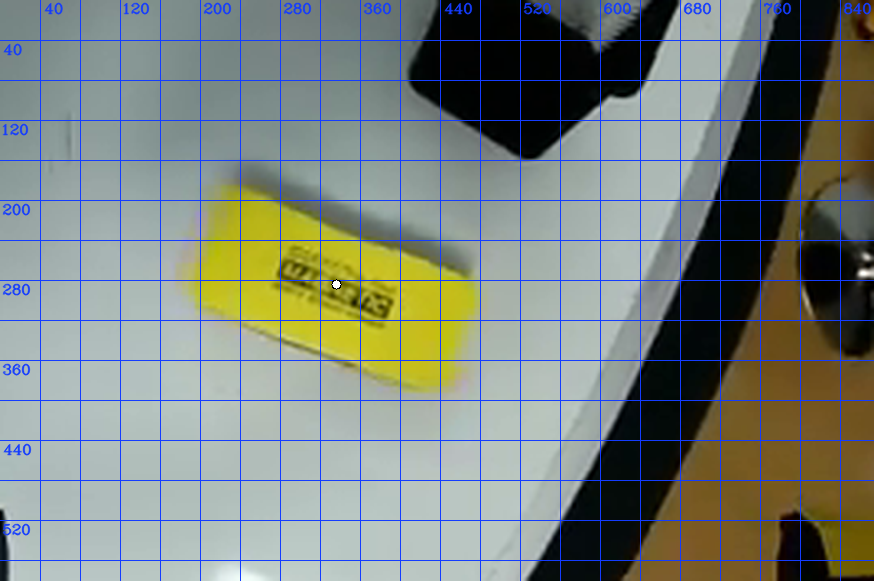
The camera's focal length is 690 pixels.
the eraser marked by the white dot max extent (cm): 11.1
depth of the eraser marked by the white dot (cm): 26.1
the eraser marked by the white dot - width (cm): 4.7
